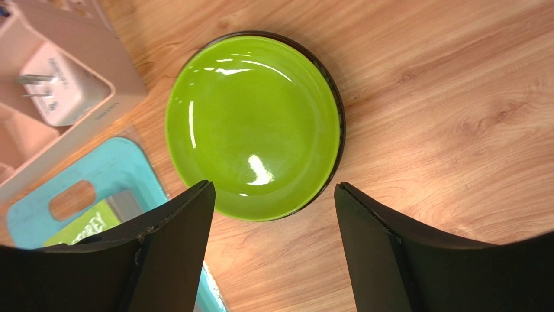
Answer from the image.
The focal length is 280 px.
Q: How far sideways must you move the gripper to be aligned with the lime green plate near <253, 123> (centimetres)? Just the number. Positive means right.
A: -1.6
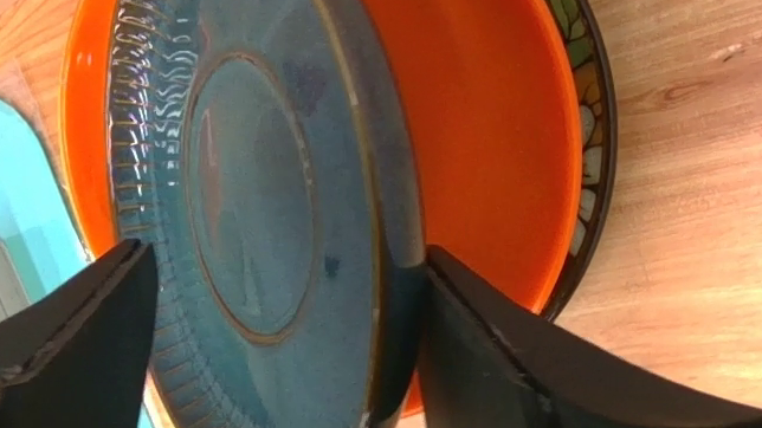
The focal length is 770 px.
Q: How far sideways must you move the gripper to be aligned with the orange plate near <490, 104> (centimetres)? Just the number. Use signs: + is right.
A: 4.3
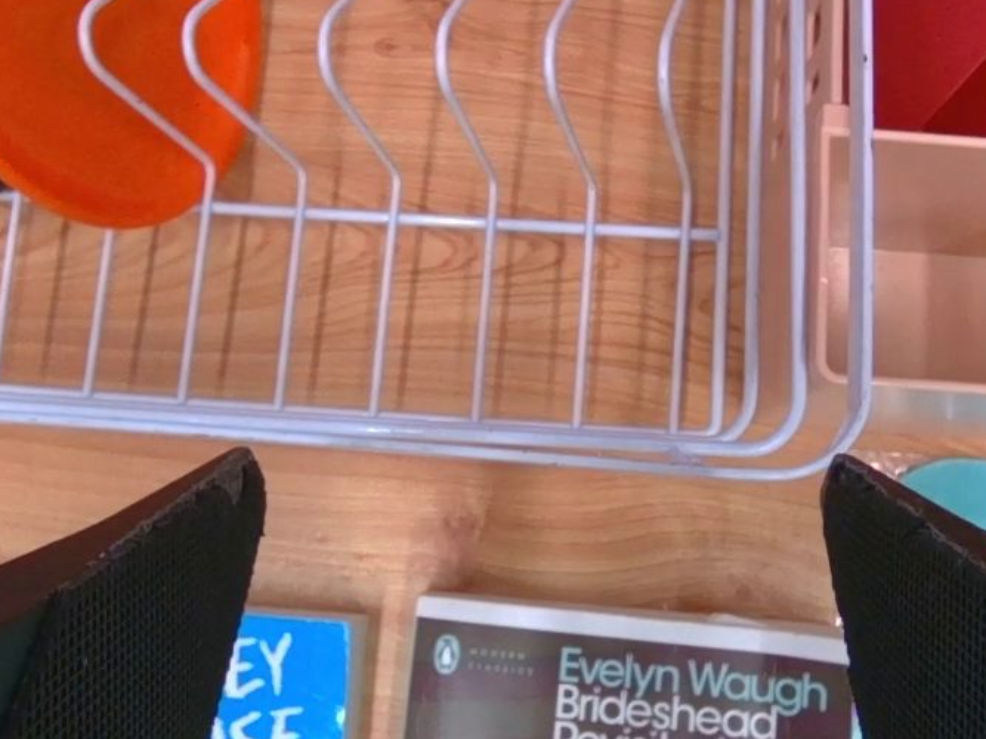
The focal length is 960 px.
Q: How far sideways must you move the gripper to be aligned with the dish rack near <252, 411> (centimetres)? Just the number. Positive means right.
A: -9.5
